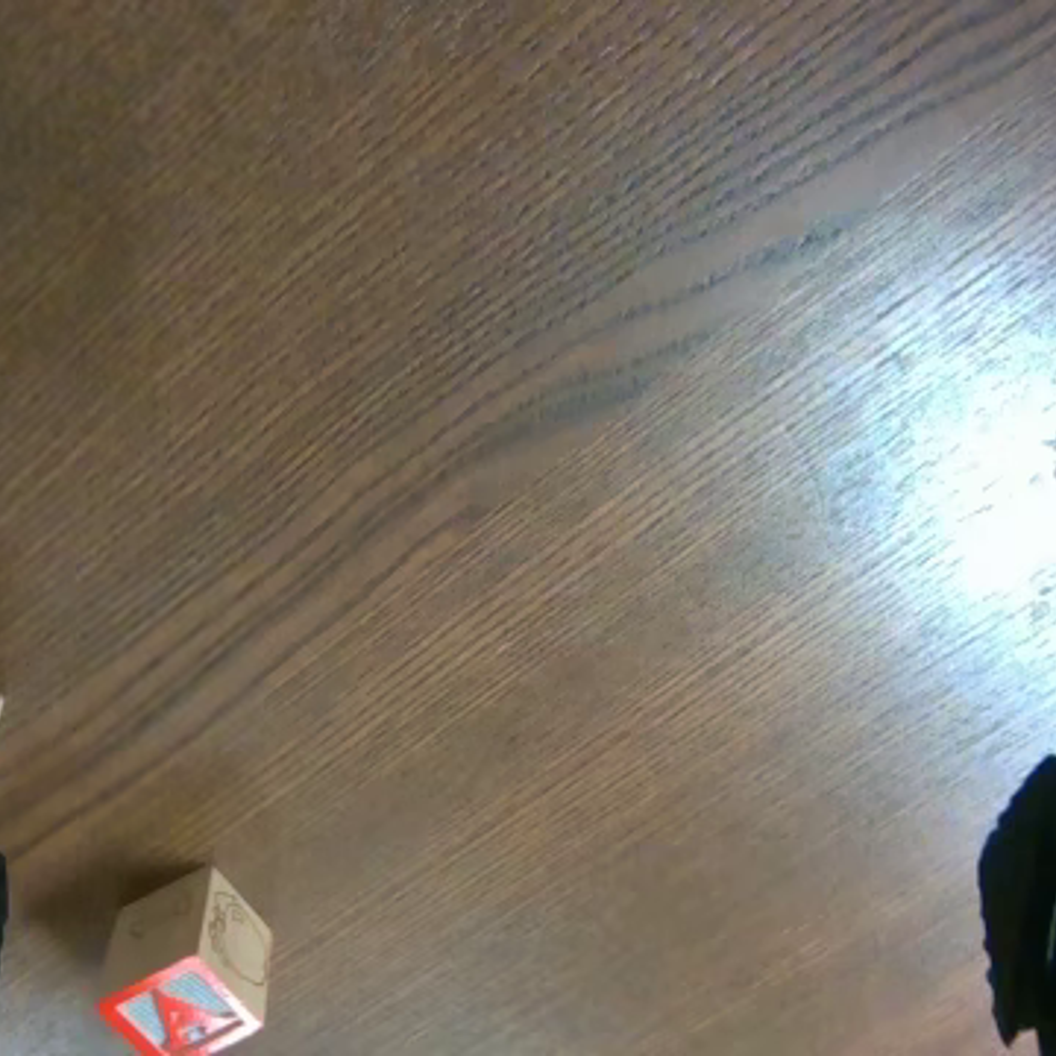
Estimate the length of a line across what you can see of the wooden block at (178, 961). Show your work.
True size: about 3.9 cm
Edges: (107, 956), (265, 968)
Size in pixels = sqrt((265 - 107)^2 + (968 - 956)^2) = 158 px
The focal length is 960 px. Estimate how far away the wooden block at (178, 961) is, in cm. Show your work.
Depth = focal length * true size / size in pixels = 960 * 3.9 / 158 = 23.7 cm
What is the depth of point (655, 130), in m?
0.19
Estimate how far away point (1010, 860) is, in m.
0.09
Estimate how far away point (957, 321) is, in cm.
21.1
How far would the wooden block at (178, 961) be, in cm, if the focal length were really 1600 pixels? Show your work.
Depth = focal length * true size / size in pixels = 1600 * 3.9 / 158 = 39.5 cm
